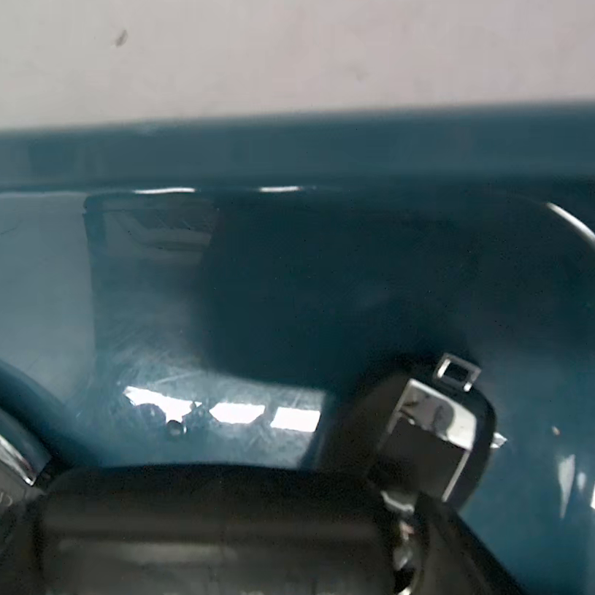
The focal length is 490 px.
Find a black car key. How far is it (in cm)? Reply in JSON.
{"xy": [187, 552], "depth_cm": 8.2}
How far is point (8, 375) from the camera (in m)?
0.146
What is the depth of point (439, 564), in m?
0.078
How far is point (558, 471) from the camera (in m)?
0.114
